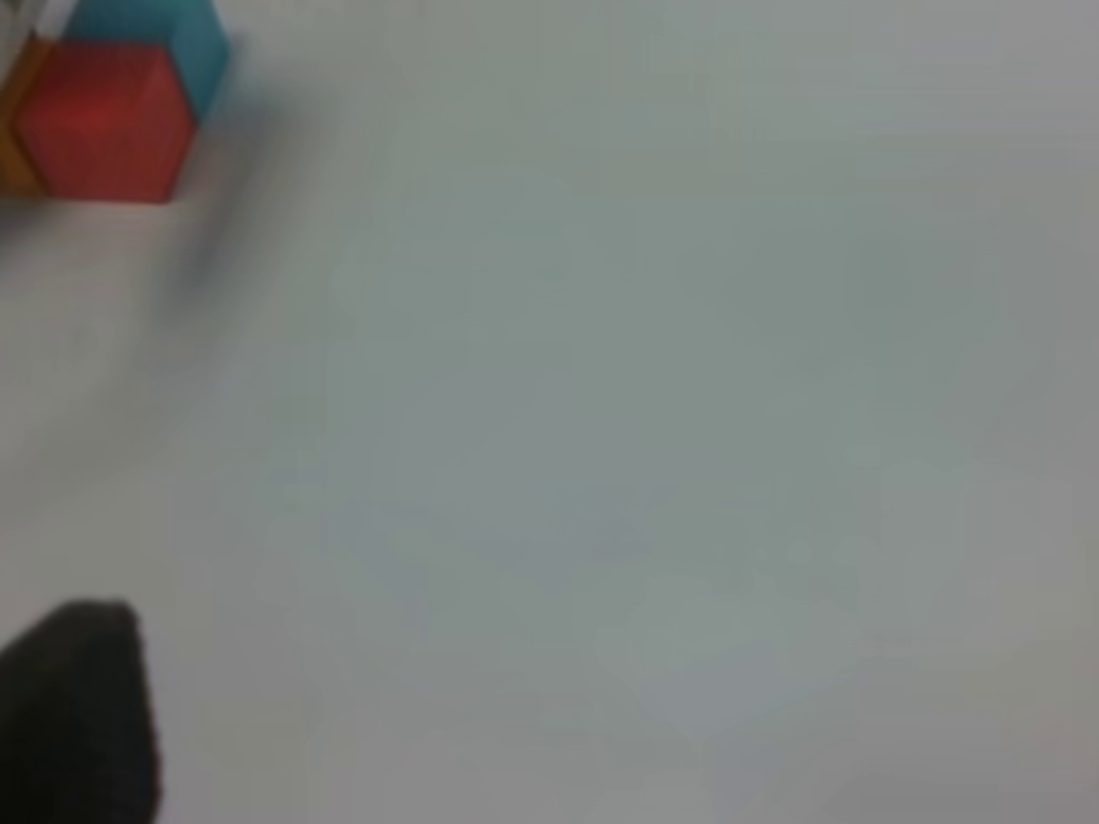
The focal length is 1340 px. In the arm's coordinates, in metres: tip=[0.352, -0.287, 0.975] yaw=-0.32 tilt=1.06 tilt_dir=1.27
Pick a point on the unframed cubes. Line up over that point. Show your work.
Unframed cubes: at (108, 119)
Going straight down, the gripper lands: below the image
Offset right in the image ≈ -0.162 m
Offset up in the image ≈ 0.277 m
Image right, in the arm's axes = (cos(yaw), sin(yaw)) = (cos(-0.32), sin(-0.32)) = (0.949, -0.315)
Image up, in the arm's axes = (-sin(yaw), cos(yaw)) = (0.315, 0.949)
Move = offset right * image right + offset up * image up = -0.162 * (0.949, -0.315) + 0.277 * (0.315, 0.949) = (-0.066, 0.314) m
Goal = tip + move = (0.352, -0.287) + (-0.066, 0.314) = (0.286, 0.027) m
Length of the move = sqrt((-0.066)^2 + 0.314^2) = 0.321 m
Lined up already (within 0.02 m)? 0.321 >= 0.02, so no
